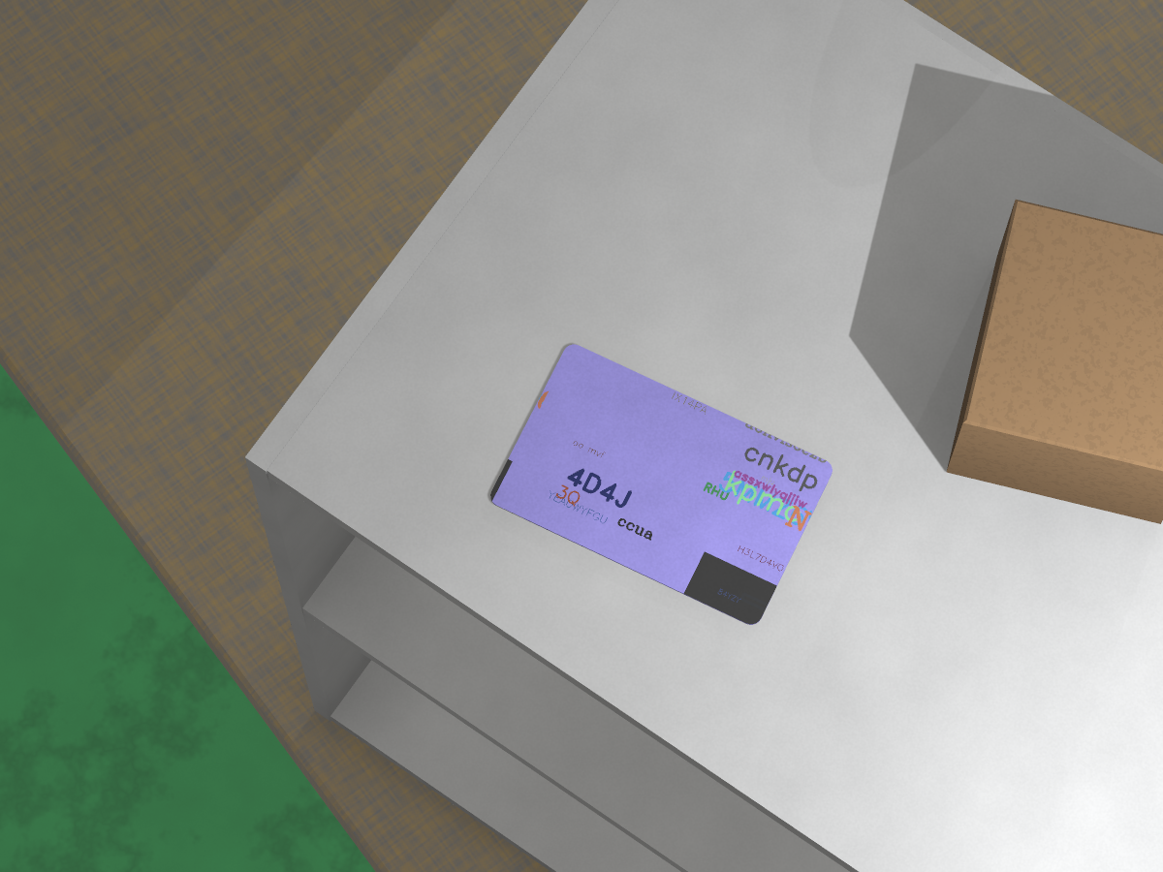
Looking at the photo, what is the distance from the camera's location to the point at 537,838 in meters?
1.416

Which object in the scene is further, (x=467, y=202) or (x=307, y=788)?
(x=307, y=788)

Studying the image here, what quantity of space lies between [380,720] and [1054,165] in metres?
0.398

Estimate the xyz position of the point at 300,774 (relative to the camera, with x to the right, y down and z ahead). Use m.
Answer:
(-0.161, 0.194, 2.223)

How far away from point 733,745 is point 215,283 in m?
0.453

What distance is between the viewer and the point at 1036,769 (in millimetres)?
1096

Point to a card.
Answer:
(662,483)

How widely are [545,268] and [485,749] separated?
33.2 centimetres

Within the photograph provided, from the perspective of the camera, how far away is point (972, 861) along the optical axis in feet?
3.572

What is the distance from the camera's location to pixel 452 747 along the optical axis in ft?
4.679

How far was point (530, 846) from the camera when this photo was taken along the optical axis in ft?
4.644

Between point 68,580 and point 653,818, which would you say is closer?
point 653,818

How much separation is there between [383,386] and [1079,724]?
0.223 metres

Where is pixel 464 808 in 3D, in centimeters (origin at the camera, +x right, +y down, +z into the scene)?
(-4.3, 13.6, 142.0)

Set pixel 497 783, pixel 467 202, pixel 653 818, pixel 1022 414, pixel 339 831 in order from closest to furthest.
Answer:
pixel 1022 414, pixel 467 202, pixel 653 818, pixel 497 783, pixel 339 831

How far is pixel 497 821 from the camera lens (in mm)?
1418

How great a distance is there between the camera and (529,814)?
1419 mm

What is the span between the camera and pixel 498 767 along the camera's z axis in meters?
1.424
